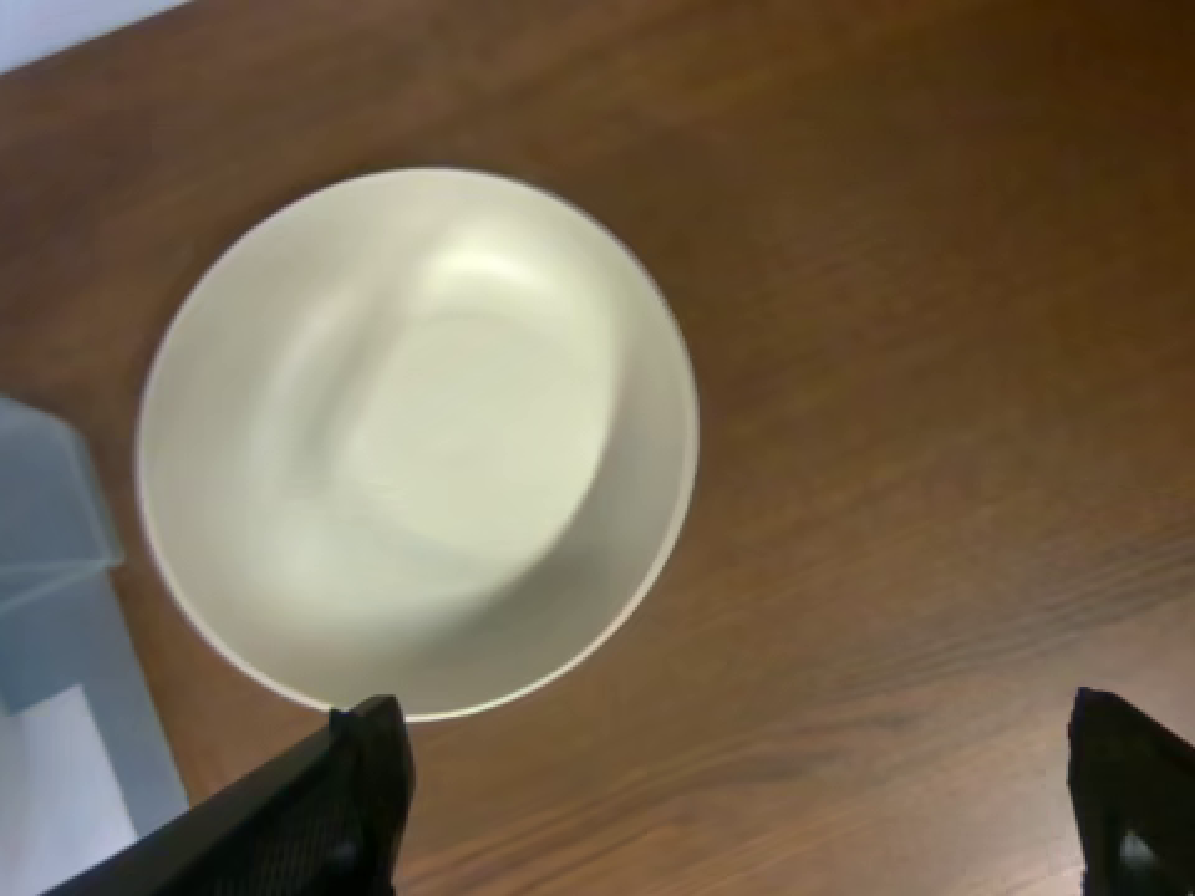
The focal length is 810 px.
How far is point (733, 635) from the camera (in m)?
0.329
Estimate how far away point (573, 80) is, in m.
0.366
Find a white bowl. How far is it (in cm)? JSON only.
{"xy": [419, 444], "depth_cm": 34.1}
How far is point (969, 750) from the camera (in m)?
0.322
